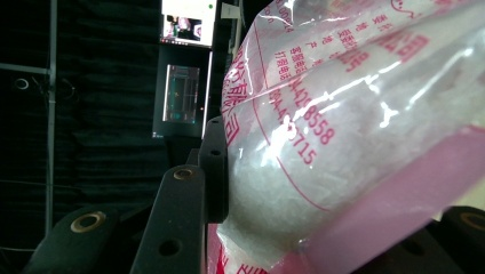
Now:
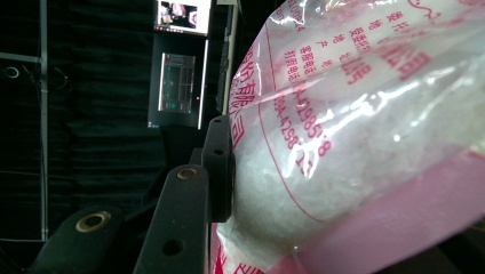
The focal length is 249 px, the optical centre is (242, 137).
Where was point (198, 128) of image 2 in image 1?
[202, 138]
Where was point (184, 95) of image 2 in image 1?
[188, 105]
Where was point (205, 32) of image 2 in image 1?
[209, 44]
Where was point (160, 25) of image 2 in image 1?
[166, 38]
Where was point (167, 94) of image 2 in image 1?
[172, 104]
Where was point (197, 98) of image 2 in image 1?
[201, 109]
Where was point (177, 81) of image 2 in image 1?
[182, 92]
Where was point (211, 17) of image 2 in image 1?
[215, 30]
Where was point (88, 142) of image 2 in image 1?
[93, 151]
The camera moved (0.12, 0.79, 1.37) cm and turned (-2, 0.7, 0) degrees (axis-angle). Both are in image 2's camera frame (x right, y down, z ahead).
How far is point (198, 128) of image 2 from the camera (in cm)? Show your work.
Match in image 1: (202, 138)
Lens distortion: small
Corrected for the turn = (202, 138) rotated by (2, -0.7, 0) degrees = (199, 129)
Shift in x = 199 - 198 = 1 px, too small to triangulate
Depth by eye ≈ 178.0 cm
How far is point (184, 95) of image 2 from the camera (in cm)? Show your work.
Match in image 1: (188, 105)
Lens distortion: small
Corrected for the turn = (188, 105) rotated by (2, -0.7, 0) degrees = (185, 96)
Shift in x = 185 - 184 = 1 px, too small to triangulate
Depth by eye ≈ 172.4 cm
